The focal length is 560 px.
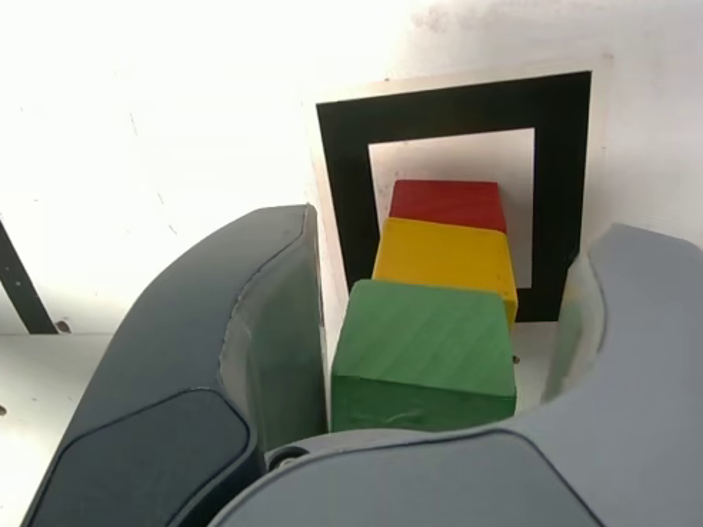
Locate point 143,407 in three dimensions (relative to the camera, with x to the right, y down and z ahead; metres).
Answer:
(-0.027, 0.019, 0.072)

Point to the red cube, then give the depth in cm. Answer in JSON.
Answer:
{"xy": [446, 202], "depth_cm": 20.7}

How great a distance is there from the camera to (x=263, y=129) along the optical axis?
0.728 ft

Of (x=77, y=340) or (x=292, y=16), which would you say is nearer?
(x=292, y=16)

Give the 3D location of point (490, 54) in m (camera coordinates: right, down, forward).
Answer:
(0.048, -0.072, 0.196)

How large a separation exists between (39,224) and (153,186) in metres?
0.07

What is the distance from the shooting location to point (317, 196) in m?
0.23

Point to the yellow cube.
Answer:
(446,262)

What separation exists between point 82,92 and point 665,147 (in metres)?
0.23

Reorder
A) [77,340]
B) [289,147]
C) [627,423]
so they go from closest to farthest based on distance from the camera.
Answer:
[627,423], [289,147], [77,340]

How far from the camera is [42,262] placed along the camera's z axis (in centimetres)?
27.4

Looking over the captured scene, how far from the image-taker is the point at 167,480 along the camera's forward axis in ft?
0.21

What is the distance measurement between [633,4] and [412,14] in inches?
2.75

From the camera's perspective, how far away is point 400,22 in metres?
0.20

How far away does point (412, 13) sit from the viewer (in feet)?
0.63

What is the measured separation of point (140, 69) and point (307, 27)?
7.0 centimetres

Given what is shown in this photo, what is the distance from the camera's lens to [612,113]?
20.1 centimetres

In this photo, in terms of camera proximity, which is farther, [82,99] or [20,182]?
[20,182]

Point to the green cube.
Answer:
[422,356]

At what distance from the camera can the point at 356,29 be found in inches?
7.79
